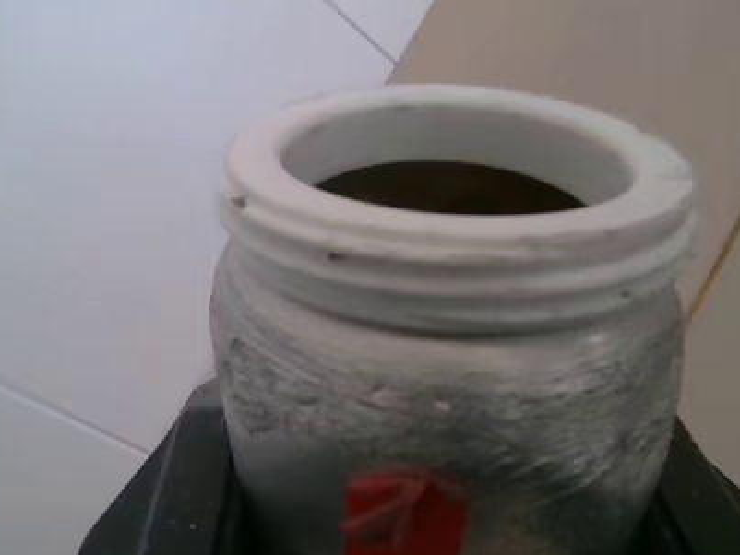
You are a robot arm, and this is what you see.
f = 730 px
Please estimate how far the spot at (248, 362) lies from the jar @ (449, 450). Reply in plain English.
=> 1.8 centimetres or so.
how far between the spot at (364, 117) and the spot at (298, 128)
Reply in plain English.
=> Roughly 0.7 centimetres.
quick q: the spot at (298, 128) under 10 centimetres from the cam? Return a boolean.
=> true
Not the pixel distance, the real one: how far is the spot at (98, 539) from the spot at (222, 412)? Reply in plain English.
=> It comes to 1.8 centimetres.
